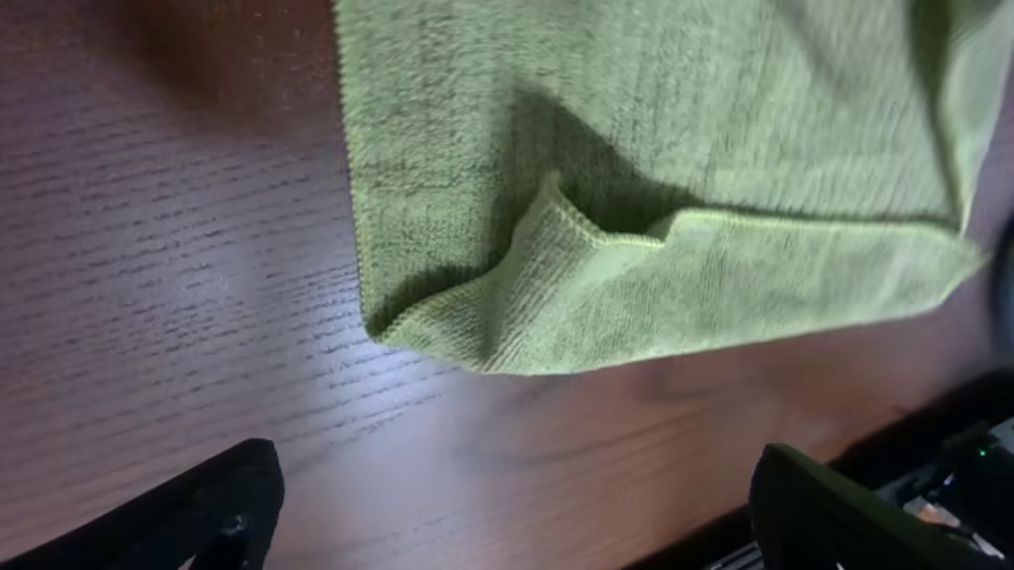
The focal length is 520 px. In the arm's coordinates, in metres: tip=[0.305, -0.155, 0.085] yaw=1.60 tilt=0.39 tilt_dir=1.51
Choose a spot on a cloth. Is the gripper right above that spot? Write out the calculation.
Cloth: pixel (663, 174)
Spot straight below the gripper: (398, 258)
Offset right in the image ≈ 0.102 m
Offset up in the image ≈ 0.020 m
Image right, in the arm's axes = (cos(yaw), sin(yaw)) = (cos(1.60), sin(1.60)) = (-0.029, 1.000)
Image up, in the arm's axes = (-sin(yaw), cos(yaw)) = (-1.000, -0.029)
Move = offset right × image right + offset up × image up = 0.102 × (-0.029, 1.000) + 0.020 × (-1.000, -0.029) = (-0.023, 0.101) m
New position = tip + move = (0.305, -0.155) + (-0.023, 0.101) = (0.282, -0.054) m
Length of the move = √((-0.023)² + 0.101²) = 0.104 m
Lined up (within 0.02 m)? 0.104 ≥ 0.02, so no
